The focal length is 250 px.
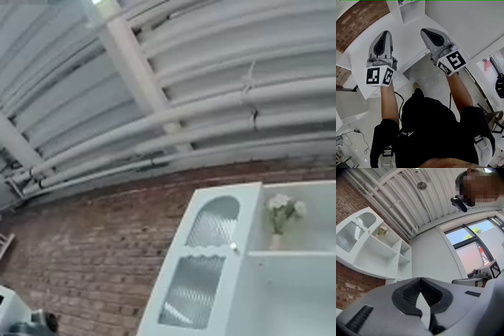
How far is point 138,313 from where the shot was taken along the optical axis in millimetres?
1174

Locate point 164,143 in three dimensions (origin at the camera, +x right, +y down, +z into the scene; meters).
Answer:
(-0.025, -0.175, 1.908)

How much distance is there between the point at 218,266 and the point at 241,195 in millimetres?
323

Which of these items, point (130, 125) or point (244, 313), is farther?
point (130, 125)

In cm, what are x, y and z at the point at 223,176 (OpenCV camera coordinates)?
(37.6, 4.7, 173.6)

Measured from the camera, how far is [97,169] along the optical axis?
2.45 metres

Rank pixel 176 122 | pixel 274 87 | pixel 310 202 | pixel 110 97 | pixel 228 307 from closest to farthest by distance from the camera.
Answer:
1. pixel 228 307
2. pixel 310 202
3. pixel 274 87
4. pixel 176 122
5. pixel 110 97

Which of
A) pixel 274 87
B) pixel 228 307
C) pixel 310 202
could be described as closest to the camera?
pixel 228 307

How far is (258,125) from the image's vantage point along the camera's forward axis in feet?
4.88

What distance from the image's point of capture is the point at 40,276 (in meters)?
2.02

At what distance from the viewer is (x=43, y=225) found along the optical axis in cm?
275.9

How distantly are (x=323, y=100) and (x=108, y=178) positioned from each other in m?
1.96

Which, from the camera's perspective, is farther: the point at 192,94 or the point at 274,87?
the point at 192,94

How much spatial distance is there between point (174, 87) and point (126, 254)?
4.324 ft

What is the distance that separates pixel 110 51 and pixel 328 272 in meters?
1.98

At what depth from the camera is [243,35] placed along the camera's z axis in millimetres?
1660

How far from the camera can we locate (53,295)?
1.71m

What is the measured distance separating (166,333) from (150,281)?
0.68 meters

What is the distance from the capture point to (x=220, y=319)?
1.924 feet

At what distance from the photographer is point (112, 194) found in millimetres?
2379

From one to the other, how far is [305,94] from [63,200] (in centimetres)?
265.0

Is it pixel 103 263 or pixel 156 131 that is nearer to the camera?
pixel 103 263

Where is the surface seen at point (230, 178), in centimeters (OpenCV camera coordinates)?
(41.0, 5.5, 168.2)
